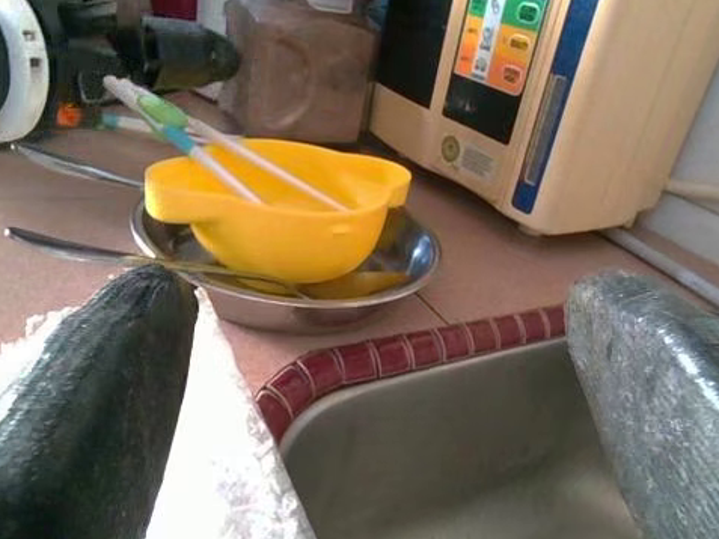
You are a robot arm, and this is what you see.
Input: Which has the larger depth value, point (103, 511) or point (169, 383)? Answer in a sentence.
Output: Of the pair point (103, 511) and point (169, 383), the one farther out is point (169, 383).
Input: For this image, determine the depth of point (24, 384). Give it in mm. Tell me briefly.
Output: From the lens, point (24, 384) is about 63 mm away.
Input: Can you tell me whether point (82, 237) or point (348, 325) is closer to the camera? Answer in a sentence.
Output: Looking at point (82, 237) and point (348, 325), what sits nearer the lens is point (348, 325).
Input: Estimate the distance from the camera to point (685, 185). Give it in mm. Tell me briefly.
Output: By my estimate, point (685, 185) is 470 mm from the camera.
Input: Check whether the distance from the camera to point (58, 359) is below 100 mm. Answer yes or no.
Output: Yes
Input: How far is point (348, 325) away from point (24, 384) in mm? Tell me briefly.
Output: distance from point (348, 325) to point (24, 384) is roughly 229 mm
